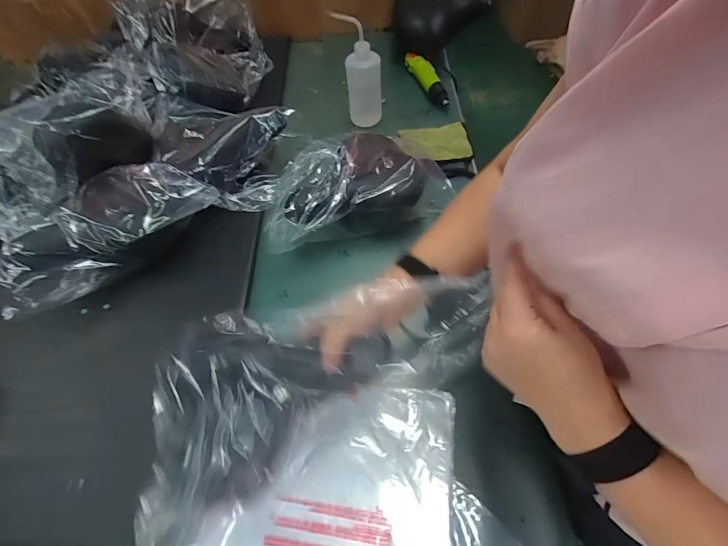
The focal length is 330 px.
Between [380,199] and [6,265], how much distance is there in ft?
1.830

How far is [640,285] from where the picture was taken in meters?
0.166

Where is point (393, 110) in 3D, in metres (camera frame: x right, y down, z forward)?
(0.074, -0.404, 0.836)

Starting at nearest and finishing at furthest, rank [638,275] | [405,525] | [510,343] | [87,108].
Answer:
[638,275], [510,343], [405,525], [87,108]

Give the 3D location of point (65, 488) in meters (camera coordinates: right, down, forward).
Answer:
(-0.384, 0.278, 0.431)

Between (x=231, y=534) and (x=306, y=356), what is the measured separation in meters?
0.281

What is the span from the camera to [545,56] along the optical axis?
187.7cm

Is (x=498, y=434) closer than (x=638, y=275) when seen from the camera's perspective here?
No

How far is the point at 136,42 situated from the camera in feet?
2.538

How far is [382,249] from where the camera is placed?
63.9cm

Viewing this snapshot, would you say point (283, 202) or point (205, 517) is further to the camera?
point (283, 202)

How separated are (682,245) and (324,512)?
18.13 inches

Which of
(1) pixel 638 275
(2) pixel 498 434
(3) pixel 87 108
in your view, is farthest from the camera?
(3) pixel 87 108

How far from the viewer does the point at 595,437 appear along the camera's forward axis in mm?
226

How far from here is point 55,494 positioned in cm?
42.6

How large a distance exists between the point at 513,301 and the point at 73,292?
26.80 inches

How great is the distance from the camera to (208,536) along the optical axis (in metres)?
0.411

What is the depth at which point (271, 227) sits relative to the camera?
65.2 centimetres

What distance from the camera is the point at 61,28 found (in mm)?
872

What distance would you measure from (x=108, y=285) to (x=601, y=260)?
688 mm

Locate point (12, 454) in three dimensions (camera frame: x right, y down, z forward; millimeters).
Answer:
(-476, 246, 454)

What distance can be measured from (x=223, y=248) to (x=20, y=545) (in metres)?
0.473

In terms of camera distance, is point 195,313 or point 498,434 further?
point 195,313
